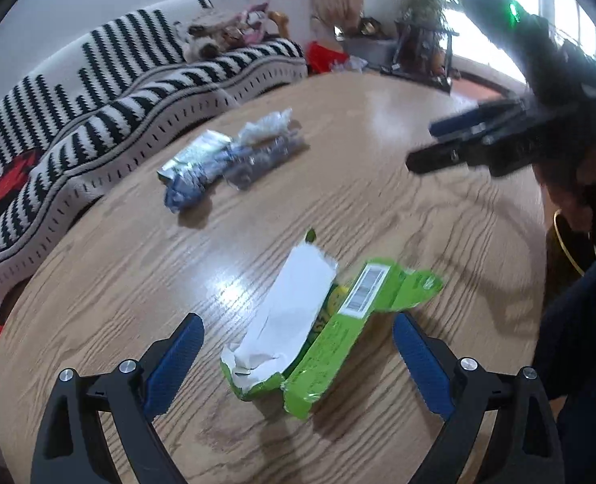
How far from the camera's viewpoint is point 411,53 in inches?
48.08

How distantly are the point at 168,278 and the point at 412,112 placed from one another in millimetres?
435

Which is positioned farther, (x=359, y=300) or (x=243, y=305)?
(x=243, y=305)

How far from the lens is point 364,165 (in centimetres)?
26.4

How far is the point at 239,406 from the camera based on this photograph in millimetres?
132

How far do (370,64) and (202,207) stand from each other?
2.613 meters

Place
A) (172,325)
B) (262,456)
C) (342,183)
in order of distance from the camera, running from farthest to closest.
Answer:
(342,183) → (172,325) → (262,456)

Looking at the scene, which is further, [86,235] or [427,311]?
[86,235]

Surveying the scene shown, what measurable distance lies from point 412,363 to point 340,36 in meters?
2.830

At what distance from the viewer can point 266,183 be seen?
0.851 feet

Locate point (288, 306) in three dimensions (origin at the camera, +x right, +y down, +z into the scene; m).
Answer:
(-0.006, 0.040, 0.150)

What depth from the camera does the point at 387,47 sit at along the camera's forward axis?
1720mm

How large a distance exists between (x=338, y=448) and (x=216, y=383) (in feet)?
0.298

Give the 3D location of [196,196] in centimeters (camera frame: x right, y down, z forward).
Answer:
(-10.5, -4.8, 23.9)

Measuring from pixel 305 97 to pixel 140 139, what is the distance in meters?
0.512

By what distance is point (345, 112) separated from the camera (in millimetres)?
357

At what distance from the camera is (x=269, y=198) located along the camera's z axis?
244 mm

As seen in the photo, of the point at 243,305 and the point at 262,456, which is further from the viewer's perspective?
the point at 243,305

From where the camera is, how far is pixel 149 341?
162mm

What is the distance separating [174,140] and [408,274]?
2.578 feet

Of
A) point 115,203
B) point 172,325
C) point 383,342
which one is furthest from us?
point 115,203

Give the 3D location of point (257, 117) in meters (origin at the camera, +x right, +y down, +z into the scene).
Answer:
(-0.067, -0.207, 0.373)

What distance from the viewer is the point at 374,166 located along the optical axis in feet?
0.863
